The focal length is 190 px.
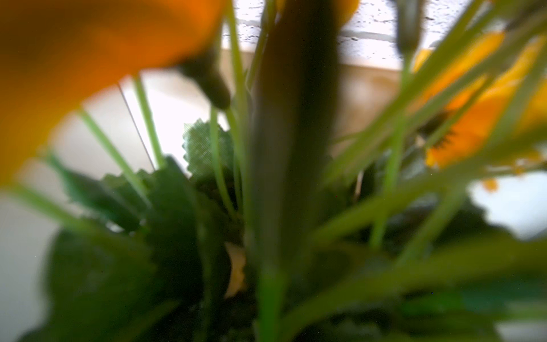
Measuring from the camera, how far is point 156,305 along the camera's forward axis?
0.223 ft

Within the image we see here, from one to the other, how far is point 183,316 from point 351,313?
5.8 centimetres

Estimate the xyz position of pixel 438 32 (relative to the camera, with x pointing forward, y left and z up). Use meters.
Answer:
(0.209, -0.189, 0.139)

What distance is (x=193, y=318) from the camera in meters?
0.067

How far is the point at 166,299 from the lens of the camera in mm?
69

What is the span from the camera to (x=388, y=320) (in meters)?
0.065

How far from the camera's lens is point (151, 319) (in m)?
0.063

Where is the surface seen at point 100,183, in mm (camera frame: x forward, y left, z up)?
(69, 59, -5)

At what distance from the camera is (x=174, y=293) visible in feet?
0.227

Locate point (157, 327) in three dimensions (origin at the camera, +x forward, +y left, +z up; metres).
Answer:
(0.061, 0.034, -0.047)

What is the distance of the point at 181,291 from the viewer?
70 mm

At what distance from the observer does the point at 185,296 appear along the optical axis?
73 mm

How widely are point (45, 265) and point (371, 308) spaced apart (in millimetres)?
104

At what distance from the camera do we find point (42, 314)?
62 mm
